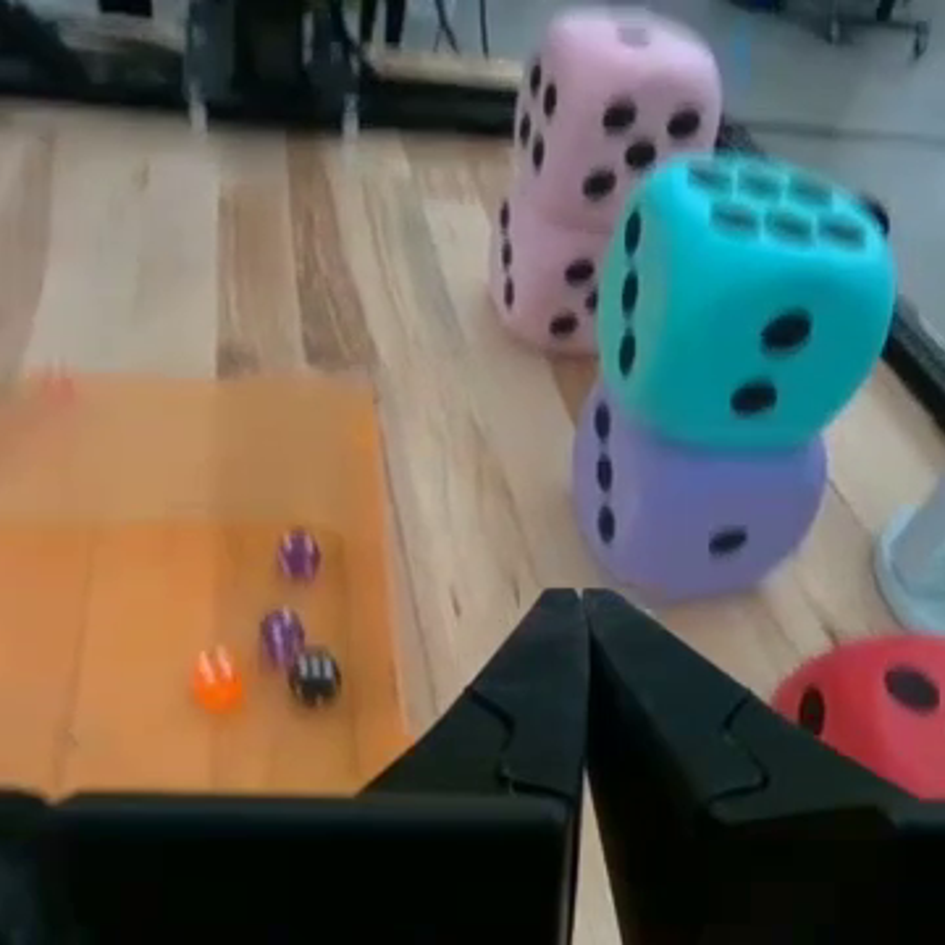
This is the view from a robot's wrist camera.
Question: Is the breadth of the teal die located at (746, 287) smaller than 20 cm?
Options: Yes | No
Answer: Yes

